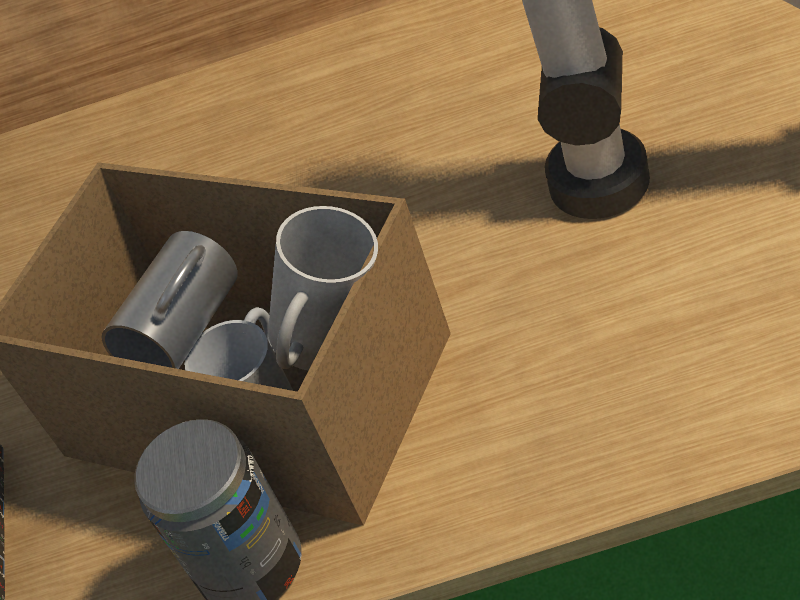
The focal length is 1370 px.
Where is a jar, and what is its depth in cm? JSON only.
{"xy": [217, 512], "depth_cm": 97.8}
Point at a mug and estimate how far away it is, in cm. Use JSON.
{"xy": [309, 298], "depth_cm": 104.2}
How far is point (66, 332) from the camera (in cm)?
119.1
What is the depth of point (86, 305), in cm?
121.1
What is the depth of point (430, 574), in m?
1.05
